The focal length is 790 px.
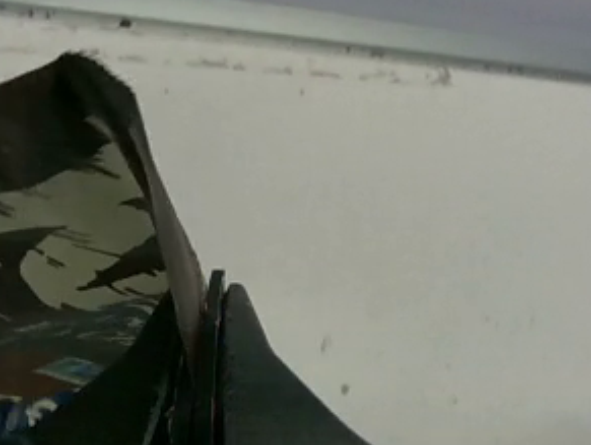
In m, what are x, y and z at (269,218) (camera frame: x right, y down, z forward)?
(-0.016, -0.003, 0.462)

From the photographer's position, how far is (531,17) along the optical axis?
21.80 inches

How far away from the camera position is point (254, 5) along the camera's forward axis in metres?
0.496

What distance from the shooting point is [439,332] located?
0.484 m

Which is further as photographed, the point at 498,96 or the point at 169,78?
the point at 498,96

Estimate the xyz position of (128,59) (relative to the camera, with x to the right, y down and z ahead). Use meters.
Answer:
(-0.097, -0.095, 0.454)

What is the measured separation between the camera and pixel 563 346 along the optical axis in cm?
51.5

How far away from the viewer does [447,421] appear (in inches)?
18.58

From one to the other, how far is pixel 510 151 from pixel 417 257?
0.355ft

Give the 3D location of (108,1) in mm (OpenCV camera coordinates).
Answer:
(-110, -131, 459)

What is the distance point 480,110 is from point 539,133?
0.047m

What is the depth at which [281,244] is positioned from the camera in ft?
1.512

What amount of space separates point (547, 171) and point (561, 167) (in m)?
0.013

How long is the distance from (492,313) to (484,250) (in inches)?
1.58

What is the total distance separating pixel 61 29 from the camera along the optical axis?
444 mm

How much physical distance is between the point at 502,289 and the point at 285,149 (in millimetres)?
165

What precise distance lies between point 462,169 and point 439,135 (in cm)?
2.7

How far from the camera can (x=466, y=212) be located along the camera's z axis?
51.3cm

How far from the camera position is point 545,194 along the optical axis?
540 mm

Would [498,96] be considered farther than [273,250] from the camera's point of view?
Yes
